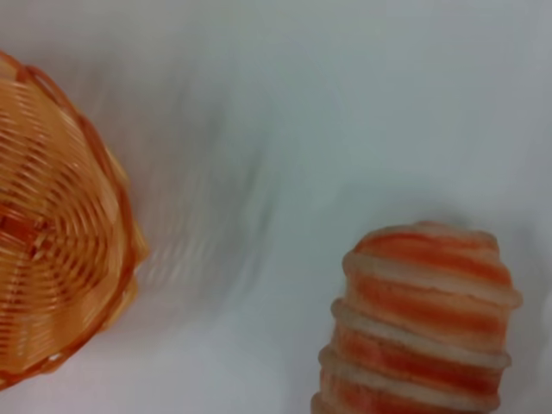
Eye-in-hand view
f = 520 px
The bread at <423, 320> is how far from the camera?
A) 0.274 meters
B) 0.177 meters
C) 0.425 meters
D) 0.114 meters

B) 0.177 meters

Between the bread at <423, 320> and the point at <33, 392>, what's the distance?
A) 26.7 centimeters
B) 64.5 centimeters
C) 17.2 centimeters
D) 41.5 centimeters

C) 17.2 centimeters

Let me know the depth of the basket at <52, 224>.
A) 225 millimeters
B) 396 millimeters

A) 225 millimeters

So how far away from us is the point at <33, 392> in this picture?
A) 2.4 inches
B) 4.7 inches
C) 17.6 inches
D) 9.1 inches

D) 9.1 inches

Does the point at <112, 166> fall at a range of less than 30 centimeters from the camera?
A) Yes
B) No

A) Yes

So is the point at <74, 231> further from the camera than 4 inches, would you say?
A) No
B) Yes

B) Yes

